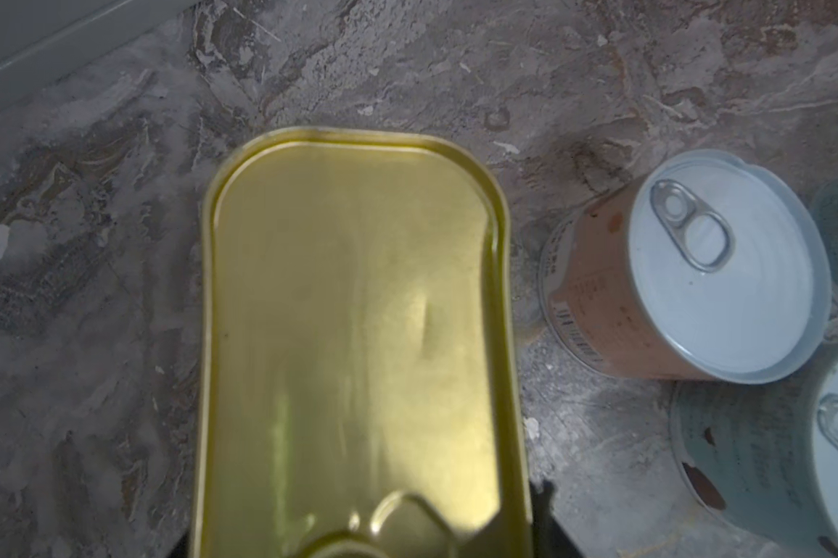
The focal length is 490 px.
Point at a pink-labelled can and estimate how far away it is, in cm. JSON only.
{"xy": [683, 269], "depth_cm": 16.5}
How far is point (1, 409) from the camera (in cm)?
17.9
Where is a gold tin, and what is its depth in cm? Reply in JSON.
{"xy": [360, 554], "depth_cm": 7.2}
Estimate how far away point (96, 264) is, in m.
0.19
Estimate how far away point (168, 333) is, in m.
0.19
